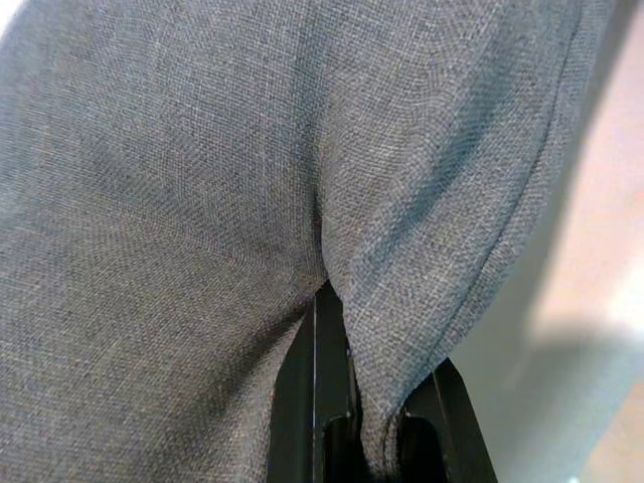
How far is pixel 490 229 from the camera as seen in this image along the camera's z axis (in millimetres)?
67

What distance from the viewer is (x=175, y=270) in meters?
0.098

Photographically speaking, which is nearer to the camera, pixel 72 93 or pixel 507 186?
pixel 507 186

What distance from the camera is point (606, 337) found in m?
0.132

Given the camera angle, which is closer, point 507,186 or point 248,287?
point 507,186

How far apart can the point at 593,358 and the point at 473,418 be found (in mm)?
94

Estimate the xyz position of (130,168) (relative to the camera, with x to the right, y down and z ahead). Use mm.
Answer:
(-47, -17, 100)

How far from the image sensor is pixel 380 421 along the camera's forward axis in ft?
0.212

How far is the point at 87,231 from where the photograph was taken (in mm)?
99

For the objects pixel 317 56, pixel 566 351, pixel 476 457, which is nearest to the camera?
pixel 476 457

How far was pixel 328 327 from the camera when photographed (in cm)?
7.5

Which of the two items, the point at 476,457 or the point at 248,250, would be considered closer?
the point at 476,457

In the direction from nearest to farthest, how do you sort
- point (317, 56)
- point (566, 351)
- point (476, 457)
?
point (476, 457), point (317, 56), point (566, 351)

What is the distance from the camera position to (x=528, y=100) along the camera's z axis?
7.2 cm

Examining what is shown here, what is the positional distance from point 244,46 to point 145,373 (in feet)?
0.233

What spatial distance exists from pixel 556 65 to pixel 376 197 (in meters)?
0.042

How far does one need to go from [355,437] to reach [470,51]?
0.221ft

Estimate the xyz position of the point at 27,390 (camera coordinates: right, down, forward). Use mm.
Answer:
(-56, 29, 77)

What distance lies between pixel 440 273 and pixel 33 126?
0.375 feet

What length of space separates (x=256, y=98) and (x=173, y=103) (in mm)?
21

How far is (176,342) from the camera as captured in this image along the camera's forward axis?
0.286 ft

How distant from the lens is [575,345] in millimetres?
133

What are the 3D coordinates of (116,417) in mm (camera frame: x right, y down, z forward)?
(-39, 34, 77)
